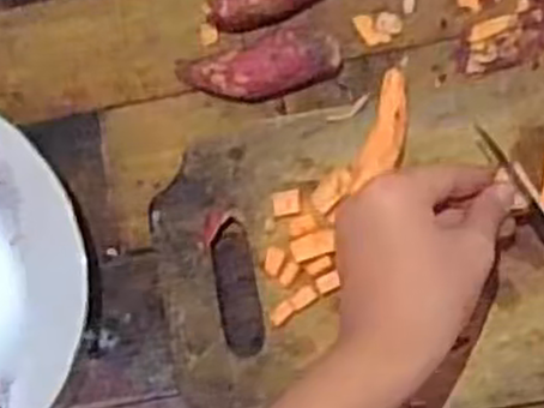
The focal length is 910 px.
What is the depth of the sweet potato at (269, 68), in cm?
51.1
